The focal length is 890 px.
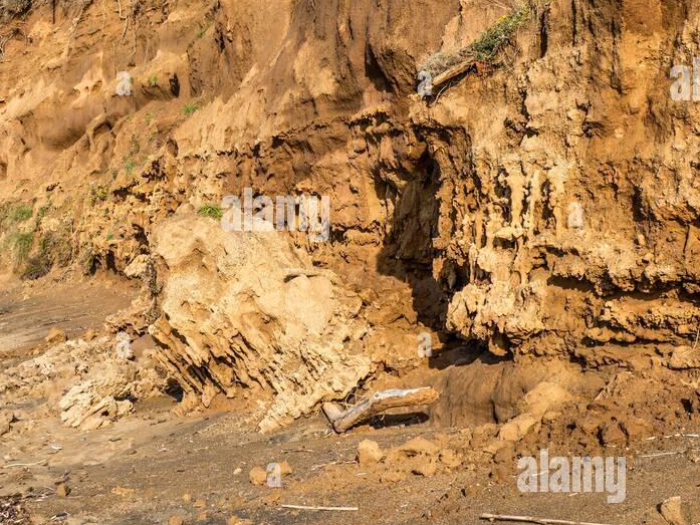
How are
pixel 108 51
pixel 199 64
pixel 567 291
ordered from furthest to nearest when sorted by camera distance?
pixel 108 51
pixel 199 64
pixel 567 291

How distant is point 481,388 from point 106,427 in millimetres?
3998

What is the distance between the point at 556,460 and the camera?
18.6 ft

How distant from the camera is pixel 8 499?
6.69 m

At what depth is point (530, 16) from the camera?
7.58 meters

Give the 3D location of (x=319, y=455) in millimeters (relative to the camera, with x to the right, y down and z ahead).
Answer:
(-237, 1478, 6802)

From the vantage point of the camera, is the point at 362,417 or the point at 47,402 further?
the point at 47,402

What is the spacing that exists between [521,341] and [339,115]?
14.7 feet

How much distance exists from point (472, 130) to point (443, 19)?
2.10 meters

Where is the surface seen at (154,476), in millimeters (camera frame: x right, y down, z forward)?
(-1571, 1715, 6998)

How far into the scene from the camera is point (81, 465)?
25.1 ft

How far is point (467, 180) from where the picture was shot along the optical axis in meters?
7.70

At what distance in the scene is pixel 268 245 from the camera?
860cm

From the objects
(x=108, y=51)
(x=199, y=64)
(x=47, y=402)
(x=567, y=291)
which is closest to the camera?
(x=567, y=291)

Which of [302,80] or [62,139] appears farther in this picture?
[62,139]

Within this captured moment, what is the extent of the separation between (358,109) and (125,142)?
8627mm

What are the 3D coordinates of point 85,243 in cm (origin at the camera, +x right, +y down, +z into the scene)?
(-511, -37, 1678)

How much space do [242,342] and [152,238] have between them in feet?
5.93

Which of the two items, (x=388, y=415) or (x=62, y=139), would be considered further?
(x=62, y=139)

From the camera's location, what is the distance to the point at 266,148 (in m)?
11.3

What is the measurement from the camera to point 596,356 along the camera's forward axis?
6641 millimetres

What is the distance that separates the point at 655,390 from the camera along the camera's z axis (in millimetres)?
6024

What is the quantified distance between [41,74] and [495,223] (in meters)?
17.3
